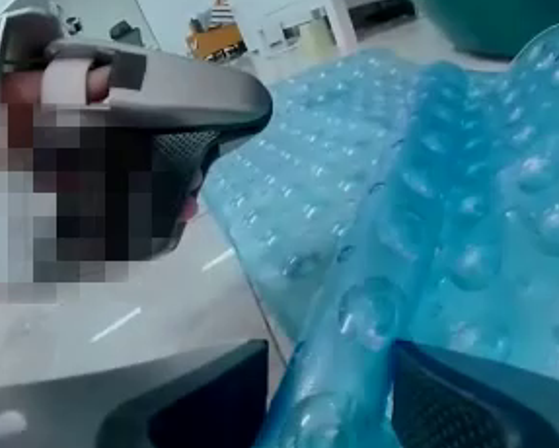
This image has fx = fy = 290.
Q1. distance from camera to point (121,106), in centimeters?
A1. 11.2

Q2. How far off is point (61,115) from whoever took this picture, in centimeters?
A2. 11.0

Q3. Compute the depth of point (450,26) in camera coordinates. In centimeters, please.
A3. 35.9

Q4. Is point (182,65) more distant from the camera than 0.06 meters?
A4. Yes

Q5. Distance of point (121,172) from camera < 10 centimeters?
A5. No

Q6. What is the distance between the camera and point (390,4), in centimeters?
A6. 114.1

